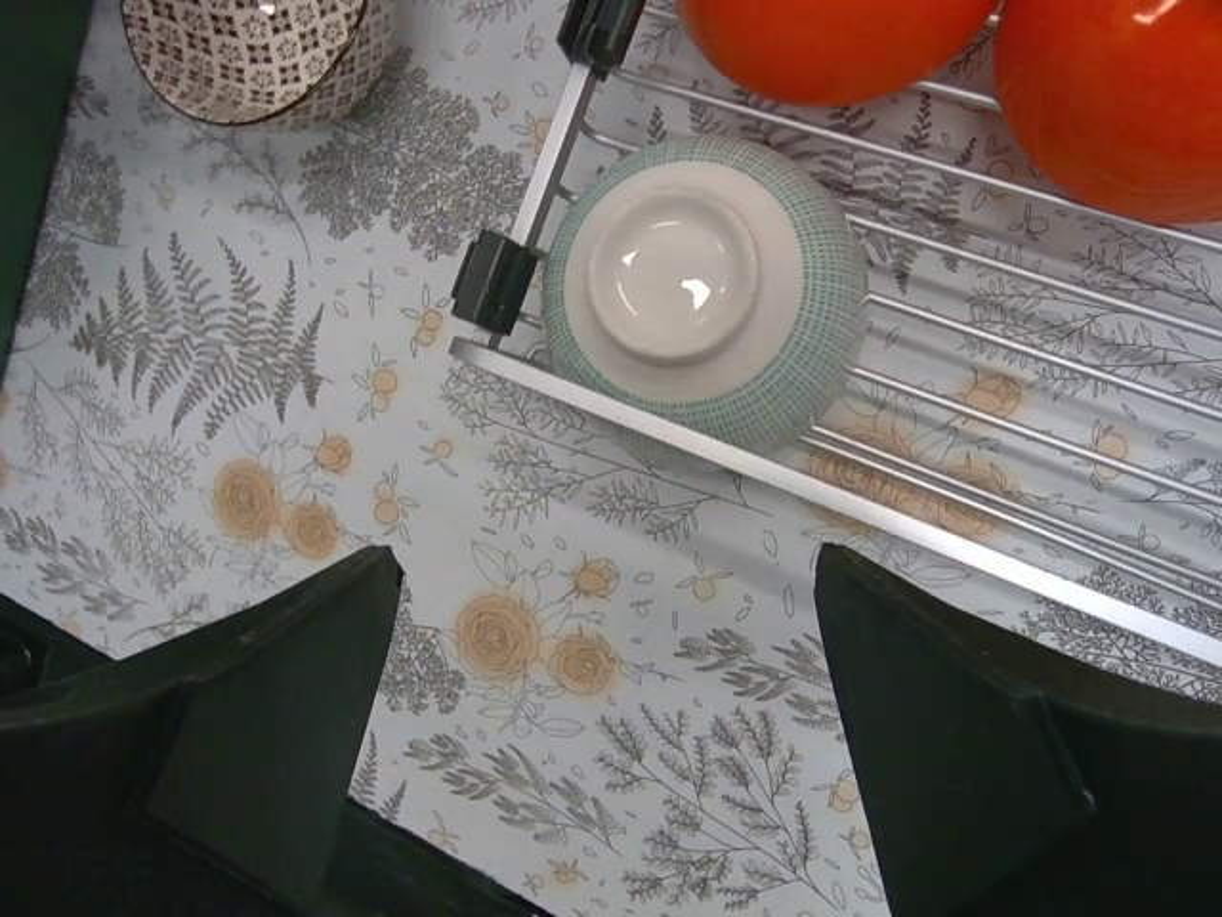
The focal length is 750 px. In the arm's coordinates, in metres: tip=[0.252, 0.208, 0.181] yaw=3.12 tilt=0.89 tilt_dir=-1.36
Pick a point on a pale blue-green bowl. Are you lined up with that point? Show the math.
Pale blue-green bowl: pixel (703, 287)
Where the gripper would land if it went straight down: (720, 508)
Offset right in the picture ≈ 0.010 m, ignoring height (the point only appears left of the landing spot because of the viewpoint)
Offset up in the picture ≈ 0.067 m
Picture right, in the arm's axes = (cos(yaw), sin(yaw)) = (cos(3.12), sin(3.12)) = (-1.000, 0.022)
Picture up, in the arm's axes = (-sin(yaw), cos(yaw)) = (-0.022, -1.000)
Move = offset right · picture right + offset up · picture up = 0.010 · (-1.000, 0.022) + 0.067 · (-0.022, -1.000) = (-0.011, -0.067) m
Goal = tip + move = (0.252, 0.208) + (-0.011, -0.067) = (0.241, 0.141) m
Length of the move = √((-0.011)² + (-0.067)²) = 0.068 m
Lined up (within 0.02 m)? 0.068 ≥ 0.02, so no
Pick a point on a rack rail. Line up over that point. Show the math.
Rack rail: pixel (860, 501)
Where the gripper would land if it went straight down: (720, 508)
Offset right in the picture ≈ 0.051 m
Offset up in the picture ≈ 0.010 m
Picture right, in the arm's axes = (cos(yaw), sin(yaw)) = (cos(3.12), sin(3.12)) = (-1.000, 0.022)
Picture up, in the arm's axes = (-sin(yaw), cos(yaw)) = (-0.022, -1.000)
Move = offset right · picture right + offset up · picture up = 0.051 · (-1.000, 0.022) + 0.010 · (-0.022, -1.000) = (-0.051, -0.009) m
Goal = tip + move = (0.252, 0.208) + (-0.051, -0.009) = (0.201, 0.199) m
Length of the move = √((-0.051)² + (-0.009)²) = 0.052 m
Lined up before moving (within 0.02 m)? 0.052 ≥ 0.02, so no
